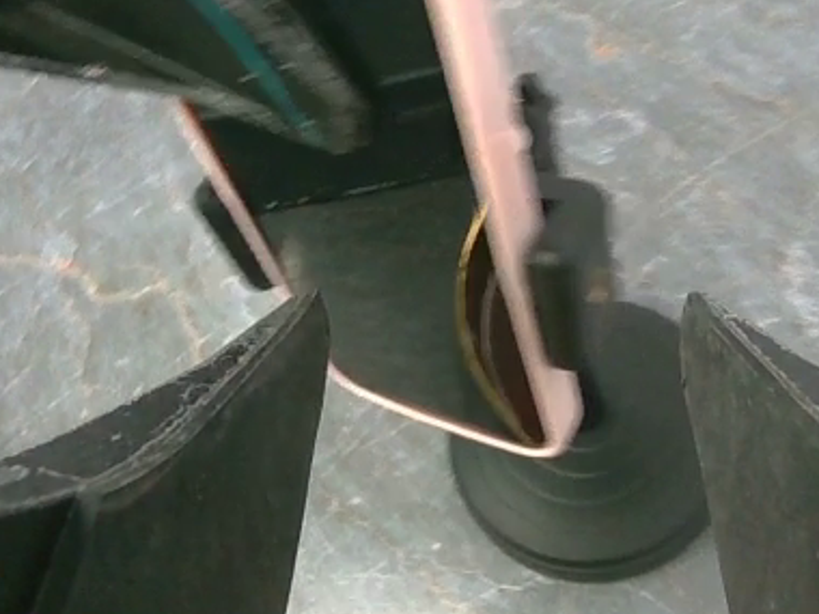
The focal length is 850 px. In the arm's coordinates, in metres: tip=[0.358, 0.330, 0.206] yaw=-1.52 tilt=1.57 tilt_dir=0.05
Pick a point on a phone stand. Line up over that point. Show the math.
Phone stand: at (604, 511)
Going straight down, the gripper lands at: (539, 420)
Error right in the image ≈ 0.005 m
Error up in the image ≈ 0.030 m, after correcting for the viewing angle (in raw pixels, the point is below the landing spot)
Image right, in the arm's axes = (cos(yaw), sin(yaw)) = (cos(-1.52), sin(-1.52)) = (0.051, -0.999)
Image up, in the arm's axes = (-sin(yaw), cos(yaw)) = (0.999, 0.051)
Move = error right · image right + error up · image up = 0.005 · (0.051, -0.999) + 0.030 · (0.999, 0.051) = (0.030, -0.003) m
New position = tip + move = (0.358, 0.330) + (0.030, -0.003) = (0.388, 0.327) m
Distance to move = √(0.030² + (-0.003)²) = 0.030 m
Lined up before moving (within 0.02 m)? 0.030 ≥ 0.02, so no
